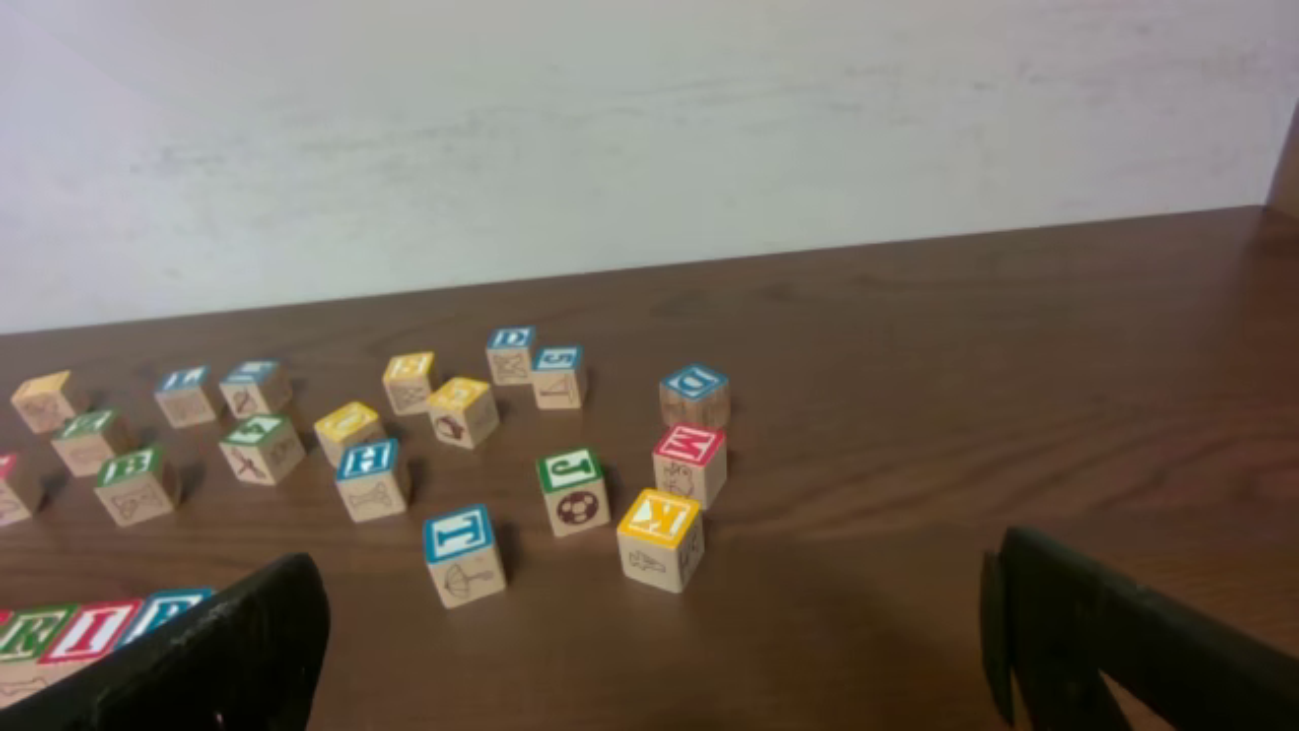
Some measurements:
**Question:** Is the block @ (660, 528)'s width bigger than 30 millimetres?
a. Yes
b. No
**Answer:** a

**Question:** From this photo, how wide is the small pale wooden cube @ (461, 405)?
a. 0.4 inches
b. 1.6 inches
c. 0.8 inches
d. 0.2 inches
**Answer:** b

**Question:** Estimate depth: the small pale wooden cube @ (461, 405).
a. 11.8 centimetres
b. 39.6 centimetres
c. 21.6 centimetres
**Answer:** b

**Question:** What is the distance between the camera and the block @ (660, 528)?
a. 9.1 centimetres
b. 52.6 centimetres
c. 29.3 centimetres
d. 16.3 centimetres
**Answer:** c

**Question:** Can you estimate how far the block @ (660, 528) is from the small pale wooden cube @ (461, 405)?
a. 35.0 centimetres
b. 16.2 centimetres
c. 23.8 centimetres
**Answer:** b

